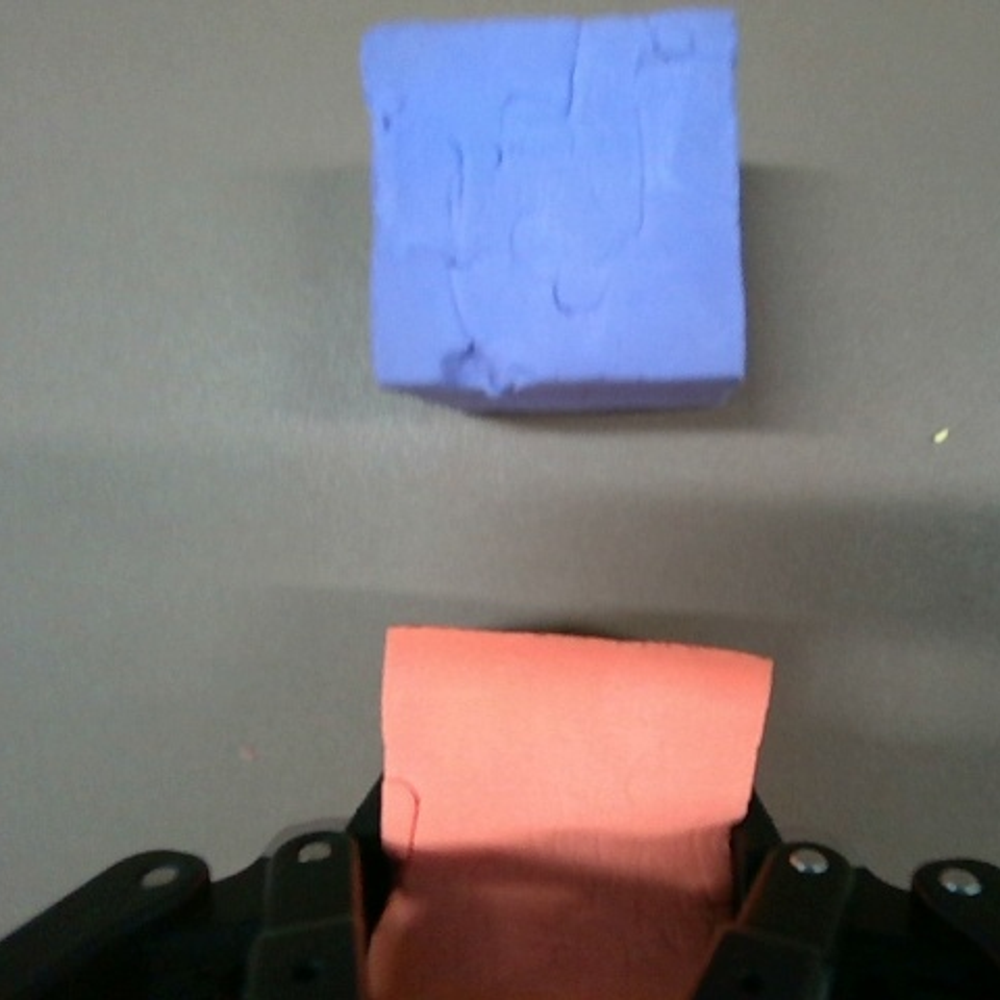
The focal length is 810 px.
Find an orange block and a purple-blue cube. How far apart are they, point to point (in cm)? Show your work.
Orange block: pixel (576, 730), depth ~ 12.7 cm
Purple-blue cube: pixel (557, 207), depth ~ 13.2 cm
Offset across the image ~ 8.4 cm
Depth offset = 13.2 - 12.7 = 0.5 cm
Distance = sqrt(offset across the image**2 + depth offset**2) = sqrt(8.4**2 + 0.5**2) = 8.4 cm
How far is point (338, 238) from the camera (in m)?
0.192
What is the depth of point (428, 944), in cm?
12.4
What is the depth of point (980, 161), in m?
0.183
